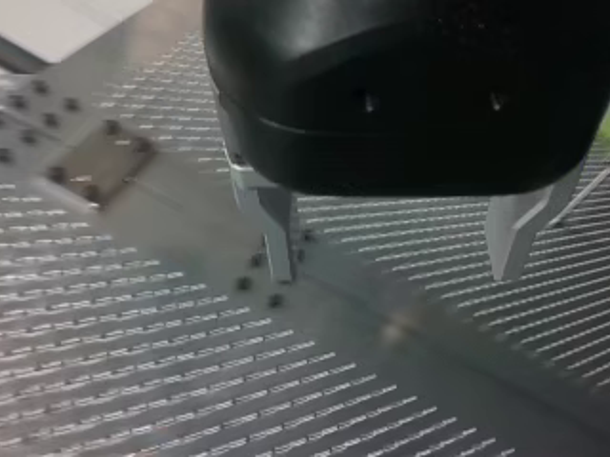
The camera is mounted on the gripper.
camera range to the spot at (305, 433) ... 415 mm
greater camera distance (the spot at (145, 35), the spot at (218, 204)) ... The spot at (145, 35)
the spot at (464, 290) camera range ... 596 mm
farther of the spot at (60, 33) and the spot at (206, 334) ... The spot at (60, 33)
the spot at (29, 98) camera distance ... 522 mm
